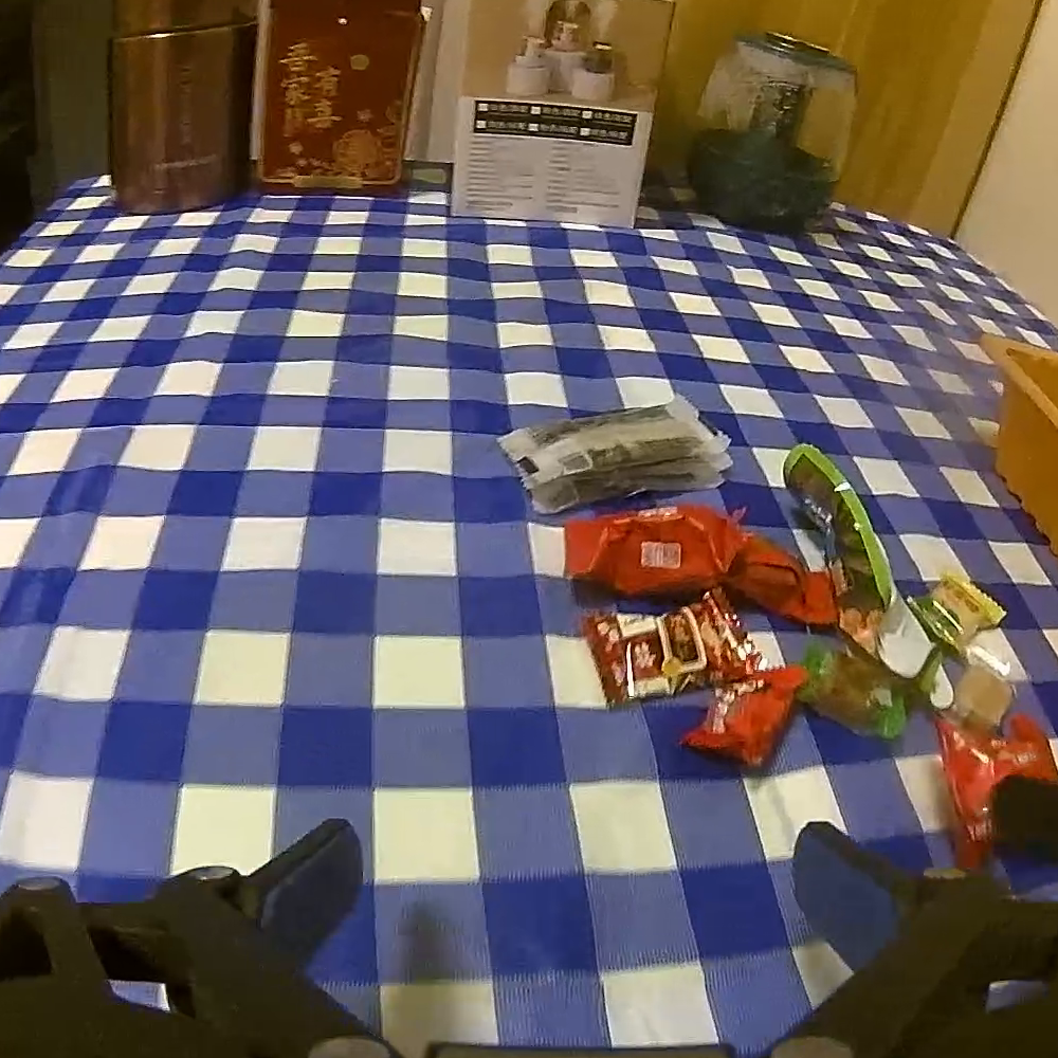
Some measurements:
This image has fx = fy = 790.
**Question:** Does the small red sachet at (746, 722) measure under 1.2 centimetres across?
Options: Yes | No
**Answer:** No

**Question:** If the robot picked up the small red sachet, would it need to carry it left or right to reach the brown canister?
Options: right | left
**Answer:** left

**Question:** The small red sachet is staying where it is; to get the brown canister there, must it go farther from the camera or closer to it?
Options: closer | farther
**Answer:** closer

